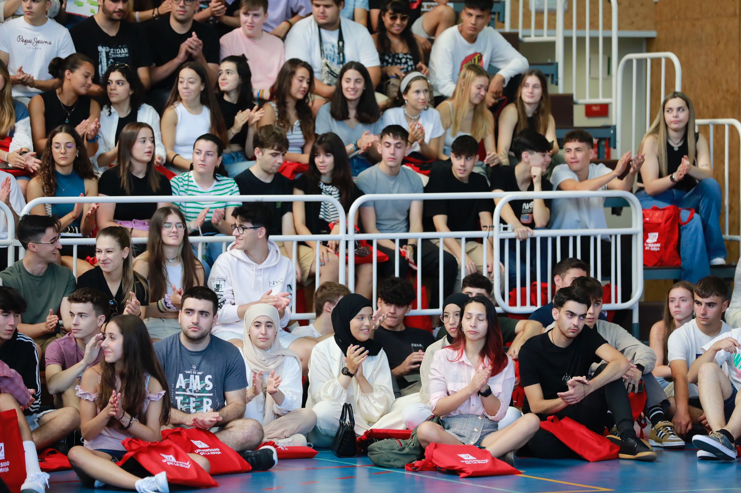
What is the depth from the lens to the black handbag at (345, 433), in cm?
1139.1
